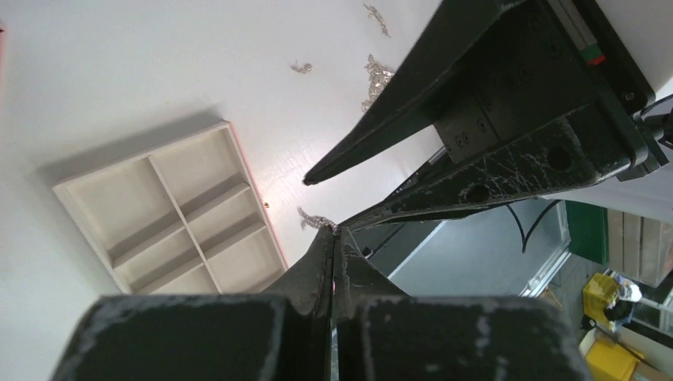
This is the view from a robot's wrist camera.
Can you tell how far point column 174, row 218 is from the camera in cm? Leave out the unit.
37

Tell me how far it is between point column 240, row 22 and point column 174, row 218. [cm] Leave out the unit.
22

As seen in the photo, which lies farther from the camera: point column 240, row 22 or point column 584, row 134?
point column 240, row 22

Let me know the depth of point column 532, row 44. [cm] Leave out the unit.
11

